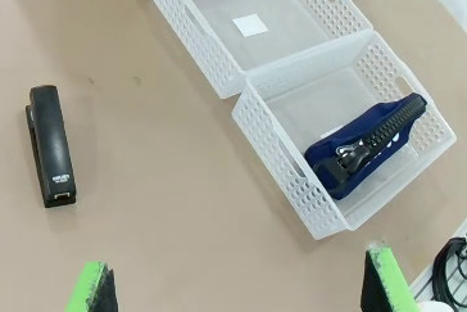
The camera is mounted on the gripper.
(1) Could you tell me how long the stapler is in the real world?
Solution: approx. 12.1 centimeters
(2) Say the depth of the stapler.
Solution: approx. 42.0 centimeters
